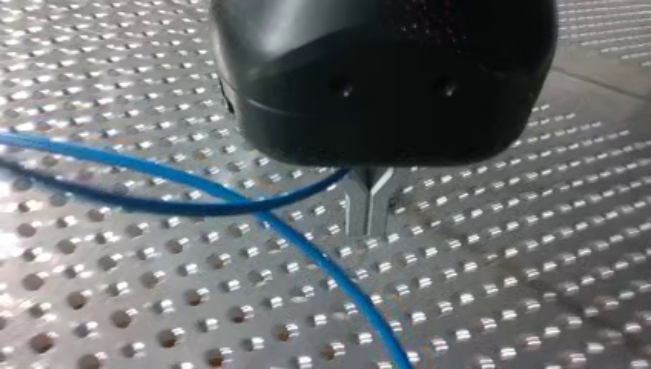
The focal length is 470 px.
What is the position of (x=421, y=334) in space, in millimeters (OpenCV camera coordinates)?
(41, 61, 206)

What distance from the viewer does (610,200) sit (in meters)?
0.294

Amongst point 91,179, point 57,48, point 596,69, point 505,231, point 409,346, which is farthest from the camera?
point 596,69

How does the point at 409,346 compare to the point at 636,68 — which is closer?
the point at 409,346

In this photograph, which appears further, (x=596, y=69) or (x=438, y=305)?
(x=596, y=69)

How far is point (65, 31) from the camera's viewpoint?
315 mm

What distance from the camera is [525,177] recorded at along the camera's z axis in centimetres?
29.8

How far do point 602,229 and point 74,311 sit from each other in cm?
27.6

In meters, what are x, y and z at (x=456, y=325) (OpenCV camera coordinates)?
(0.058, 0.059, 0.212)

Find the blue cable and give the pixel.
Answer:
(307,248)

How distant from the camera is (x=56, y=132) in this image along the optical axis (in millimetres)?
250

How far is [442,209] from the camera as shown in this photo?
0.859 feet

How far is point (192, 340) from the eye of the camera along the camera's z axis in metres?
0.187

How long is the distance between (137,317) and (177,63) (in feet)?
0.611

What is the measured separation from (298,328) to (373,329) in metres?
0.033

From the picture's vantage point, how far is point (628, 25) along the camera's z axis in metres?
0.512

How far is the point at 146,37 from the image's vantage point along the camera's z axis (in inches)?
12.92

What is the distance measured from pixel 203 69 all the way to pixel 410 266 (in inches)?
7.54
